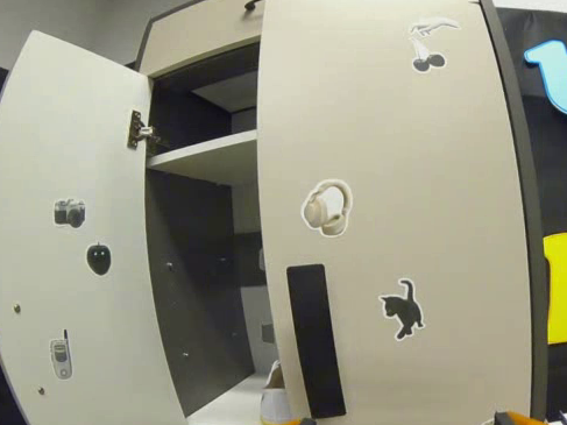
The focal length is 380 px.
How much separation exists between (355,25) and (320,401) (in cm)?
46.4

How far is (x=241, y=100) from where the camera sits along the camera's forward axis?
74.0cm

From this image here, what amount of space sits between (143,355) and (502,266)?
1.528 feet

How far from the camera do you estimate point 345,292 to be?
34.6 cm

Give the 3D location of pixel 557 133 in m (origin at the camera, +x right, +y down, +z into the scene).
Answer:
(0.690, -0.265, 0.766)

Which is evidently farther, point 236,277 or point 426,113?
point 236,277

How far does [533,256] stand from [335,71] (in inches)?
12.09

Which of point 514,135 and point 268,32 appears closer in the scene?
point 514,135

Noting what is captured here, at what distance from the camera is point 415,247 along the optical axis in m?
0.342

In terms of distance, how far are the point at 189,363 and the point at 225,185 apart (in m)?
0.399

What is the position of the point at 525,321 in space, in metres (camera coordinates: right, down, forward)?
(0.245, 0.127, 0.308)

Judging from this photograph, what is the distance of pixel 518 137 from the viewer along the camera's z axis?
33.3 centimetres

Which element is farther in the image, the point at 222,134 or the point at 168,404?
the point at 222,134

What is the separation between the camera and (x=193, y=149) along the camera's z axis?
0.524 m

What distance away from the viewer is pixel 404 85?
0.362 m

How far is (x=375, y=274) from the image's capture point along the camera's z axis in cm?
34.4

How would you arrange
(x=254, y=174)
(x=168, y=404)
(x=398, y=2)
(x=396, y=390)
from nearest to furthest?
(x=396, y=390) < (x=398, y=2) < (x=168, y=404) < (x=254, y=174)

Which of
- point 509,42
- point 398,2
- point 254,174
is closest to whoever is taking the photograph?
point 398,2

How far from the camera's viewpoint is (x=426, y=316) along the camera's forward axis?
332 mm

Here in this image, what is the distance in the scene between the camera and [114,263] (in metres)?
0.448

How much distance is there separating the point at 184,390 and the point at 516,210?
21.49 inches

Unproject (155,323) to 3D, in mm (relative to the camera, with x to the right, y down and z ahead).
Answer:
(-193, 168, 494)

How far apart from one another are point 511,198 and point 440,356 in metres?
0.202
